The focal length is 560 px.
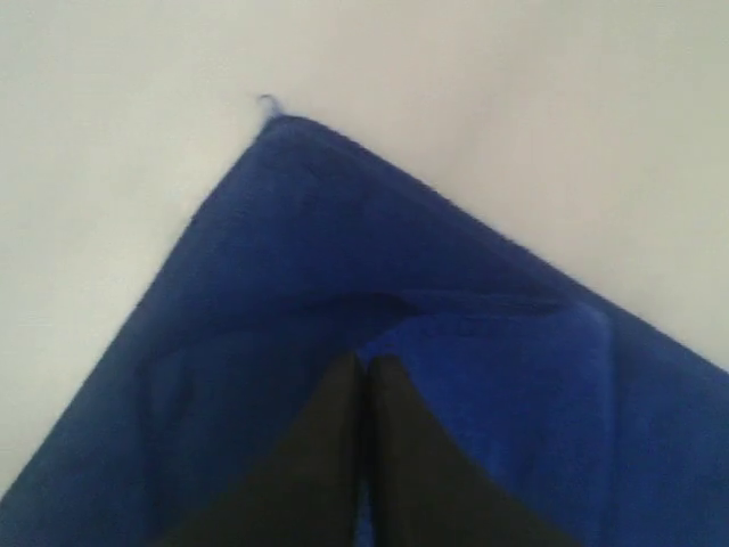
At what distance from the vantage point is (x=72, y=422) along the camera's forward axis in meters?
0.214

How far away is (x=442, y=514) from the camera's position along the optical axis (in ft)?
0.212

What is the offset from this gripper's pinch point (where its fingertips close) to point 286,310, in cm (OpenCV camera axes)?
(-2.7, -1.0, 8.3)

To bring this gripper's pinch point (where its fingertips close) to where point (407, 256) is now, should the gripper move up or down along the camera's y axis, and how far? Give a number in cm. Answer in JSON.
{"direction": "up", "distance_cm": 2.9}

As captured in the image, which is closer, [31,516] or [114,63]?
[31,516]

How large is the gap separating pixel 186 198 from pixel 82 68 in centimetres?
7.6

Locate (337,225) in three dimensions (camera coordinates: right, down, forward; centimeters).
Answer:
(-0.9, -0.9, 20.3)

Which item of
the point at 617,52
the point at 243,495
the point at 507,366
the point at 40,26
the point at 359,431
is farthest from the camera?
the point at 40,26

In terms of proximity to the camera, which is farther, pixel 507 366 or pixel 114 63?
pixel 114 63

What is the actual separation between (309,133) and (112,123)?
8.5 centimetres

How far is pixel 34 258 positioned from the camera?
0.750 ft

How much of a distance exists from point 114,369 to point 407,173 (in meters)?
0.134

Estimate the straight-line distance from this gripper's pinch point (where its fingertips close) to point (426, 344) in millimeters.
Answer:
78

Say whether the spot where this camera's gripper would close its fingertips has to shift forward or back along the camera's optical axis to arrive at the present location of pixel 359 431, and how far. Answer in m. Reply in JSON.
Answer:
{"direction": "back", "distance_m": 0.020}

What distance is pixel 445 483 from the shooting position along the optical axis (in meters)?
0.072

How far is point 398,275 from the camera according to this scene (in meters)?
0.198

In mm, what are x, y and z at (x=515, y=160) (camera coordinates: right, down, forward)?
(58, -34, 214)

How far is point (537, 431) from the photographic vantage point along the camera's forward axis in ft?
0.612

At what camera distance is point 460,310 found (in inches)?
7.70

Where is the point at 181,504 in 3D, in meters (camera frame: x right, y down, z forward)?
(-0.064, 0.090, 0.200)

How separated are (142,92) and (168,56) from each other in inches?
0.74

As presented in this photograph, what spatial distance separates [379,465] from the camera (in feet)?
0.281

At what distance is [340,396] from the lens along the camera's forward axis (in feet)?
0.313

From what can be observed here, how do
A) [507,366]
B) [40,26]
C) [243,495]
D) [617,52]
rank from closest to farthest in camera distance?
[243,495]
[507,366]
[617,52]
[40,26]

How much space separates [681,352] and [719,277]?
0.101ft

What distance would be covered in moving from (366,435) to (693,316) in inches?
5.80

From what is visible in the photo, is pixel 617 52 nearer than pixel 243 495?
No
